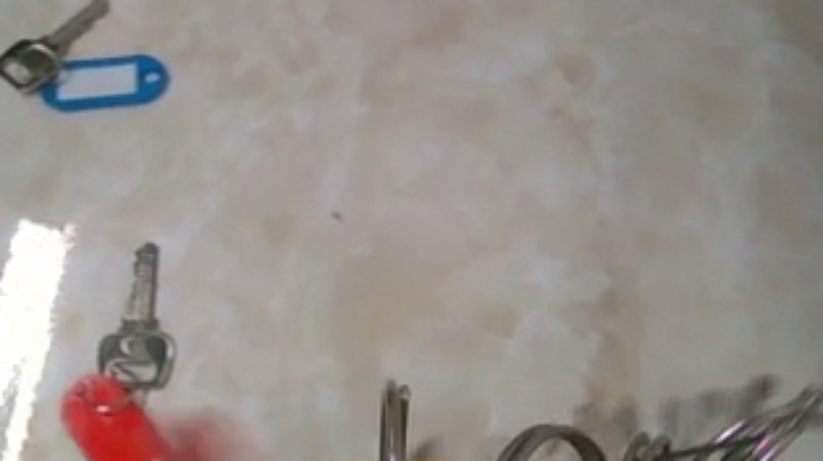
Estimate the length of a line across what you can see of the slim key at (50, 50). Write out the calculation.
Actual size ~ 4.8 cm
Opposite edges: (6, 80), (109, 12)
Size in pixels = sqrt((109 - 6)**2 + (80 - 12)**2) = 123 px
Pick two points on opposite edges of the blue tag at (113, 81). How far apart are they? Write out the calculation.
Actual size ~ 5.0 cm
Opposite edges: (42, 89), (170, 76)
Size in pixels = sqrt((170 - 42)**2 + (89 - 76)**2) = 129 px
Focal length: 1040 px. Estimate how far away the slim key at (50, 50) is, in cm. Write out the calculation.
Distance = focal length * actual size / size in pixels = 1040 * 4.8 / 123 = 40.6 cm
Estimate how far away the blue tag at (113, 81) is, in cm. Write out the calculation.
Distance = focal length * actual size / size in pixels = 1040 * 5.0 / 129 = 40.3 cm
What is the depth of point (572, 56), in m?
0.41
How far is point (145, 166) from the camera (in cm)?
38.5
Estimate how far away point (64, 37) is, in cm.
41.1
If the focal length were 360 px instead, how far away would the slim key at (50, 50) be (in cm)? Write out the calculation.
Distance = focal length * actual size / size in pixels = 360 * 4.8 / 123 = 14.0 cm
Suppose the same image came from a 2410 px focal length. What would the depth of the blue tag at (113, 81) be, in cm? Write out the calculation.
Distance = focal length * actual size / size in pixels = 2410 * 5.0 / 129 = 93.4 cm
